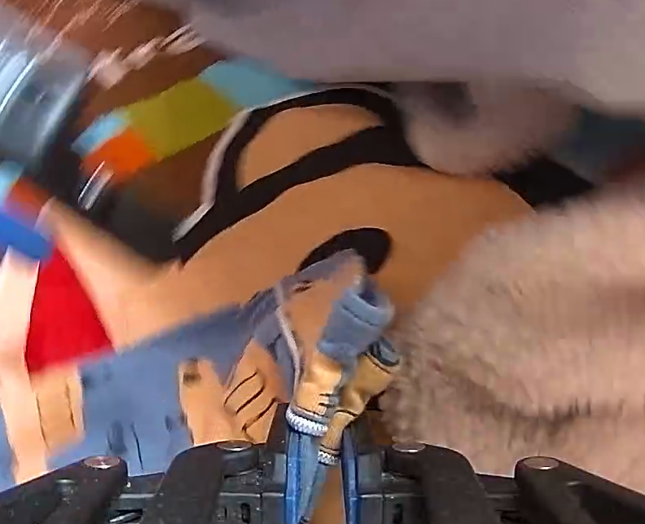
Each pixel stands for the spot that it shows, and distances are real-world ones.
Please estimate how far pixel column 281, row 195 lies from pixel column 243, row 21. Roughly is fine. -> 7 inches
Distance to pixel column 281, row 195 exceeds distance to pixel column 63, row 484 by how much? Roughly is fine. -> 9 inches
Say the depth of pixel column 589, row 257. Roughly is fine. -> 7 inches
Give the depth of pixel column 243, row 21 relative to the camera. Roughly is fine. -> 16 inches
